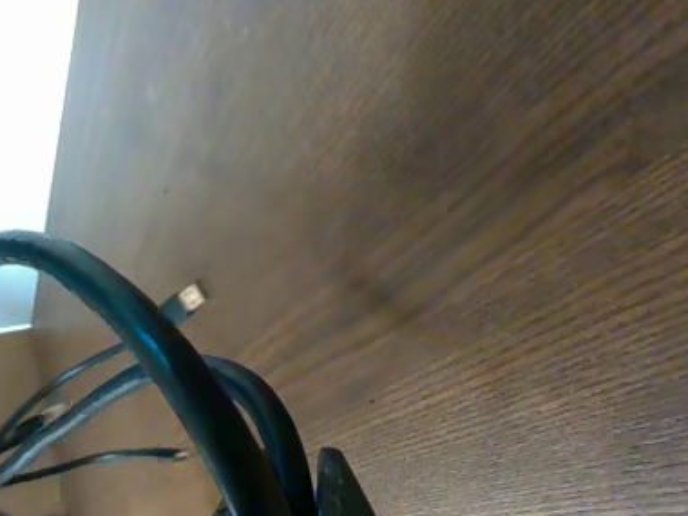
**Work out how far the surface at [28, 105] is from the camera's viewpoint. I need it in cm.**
about 60.9 cm

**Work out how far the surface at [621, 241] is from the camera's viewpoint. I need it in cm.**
about 13.5 cm

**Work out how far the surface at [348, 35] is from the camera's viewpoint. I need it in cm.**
about 20.6 cm

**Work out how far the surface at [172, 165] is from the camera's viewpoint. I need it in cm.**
about 36.1 cm

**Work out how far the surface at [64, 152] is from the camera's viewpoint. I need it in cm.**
about 64.4 cm

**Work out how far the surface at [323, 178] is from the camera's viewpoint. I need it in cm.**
about 22.7 cm

